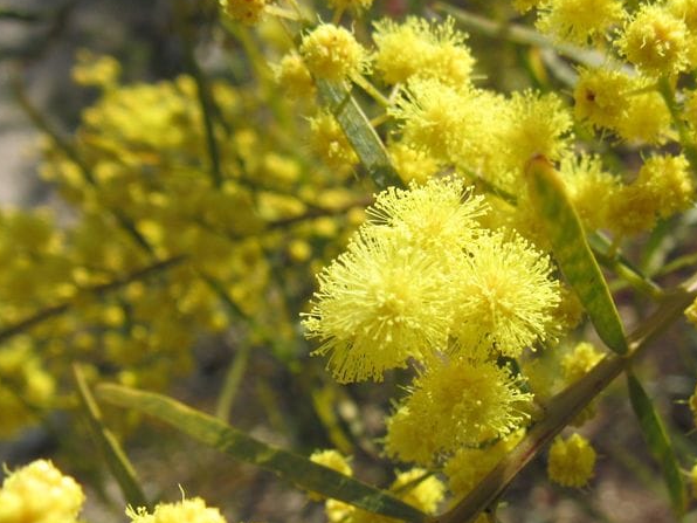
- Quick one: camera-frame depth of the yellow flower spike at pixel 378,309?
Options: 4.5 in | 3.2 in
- 3.2 in
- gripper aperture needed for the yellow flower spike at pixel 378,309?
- 0.5 in
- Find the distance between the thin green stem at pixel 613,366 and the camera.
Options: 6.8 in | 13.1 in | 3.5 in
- 3.5 in
